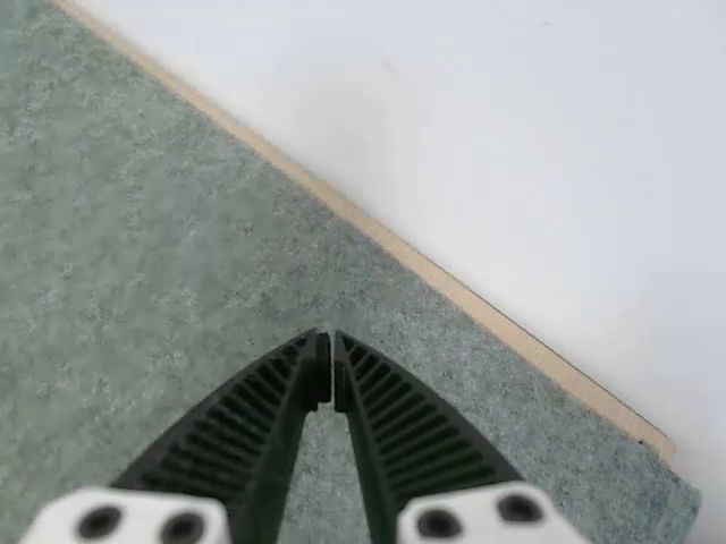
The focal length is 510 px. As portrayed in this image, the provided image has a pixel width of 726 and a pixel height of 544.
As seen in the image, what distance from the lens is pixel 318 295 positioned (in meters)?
0.305

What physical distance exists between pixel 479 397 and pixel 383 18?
0.216 m

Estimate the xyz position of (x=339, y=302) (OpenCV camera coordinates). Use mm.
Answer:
(-11, 22, 306)

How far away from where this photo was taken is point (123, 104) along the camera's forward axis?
0.334 meters

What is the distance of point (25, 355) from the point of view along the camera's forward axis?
26.1cm

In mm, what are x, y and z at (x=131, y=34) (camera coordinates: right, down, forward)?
(-153, -157, 351)

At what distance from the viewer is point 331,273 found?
1.024 ft

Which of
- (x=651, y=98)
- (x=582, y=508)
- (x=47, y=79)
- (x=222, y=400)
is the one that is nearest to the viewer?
(x=222, y=400)

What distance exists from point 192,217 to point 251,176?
0.153ft

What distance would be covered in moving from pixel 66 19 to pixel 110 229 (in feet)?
0.555

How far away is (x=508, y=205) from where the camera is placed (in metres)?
0.295

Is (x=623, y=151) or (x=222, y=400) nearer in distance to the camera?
(x=222, y=400)

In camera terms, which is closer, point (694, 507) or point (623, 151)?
point (623, 151)

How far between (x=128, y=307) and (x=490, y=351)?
0.209 meters

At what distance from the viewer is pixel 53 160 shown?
0.309 m

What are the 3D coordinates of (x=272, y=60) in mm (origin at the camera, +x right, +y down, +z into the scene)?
(-51, -124, 313)

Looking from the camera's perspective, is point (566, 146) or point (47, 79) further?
point (47, 79)

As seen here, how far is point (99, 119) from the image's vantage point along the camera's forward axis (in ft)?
1.071

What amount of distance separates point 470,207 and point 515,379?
10.5cm

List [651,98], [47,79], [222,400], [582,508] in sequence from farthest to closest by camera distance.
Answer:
[47,79] > [582,508] > [651,98] > [222,400]

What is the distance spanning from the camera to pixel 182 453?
0.289ft

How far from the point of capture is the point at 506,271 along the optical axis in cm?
31.6

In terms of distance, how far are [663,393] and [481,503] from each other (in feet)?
0.972
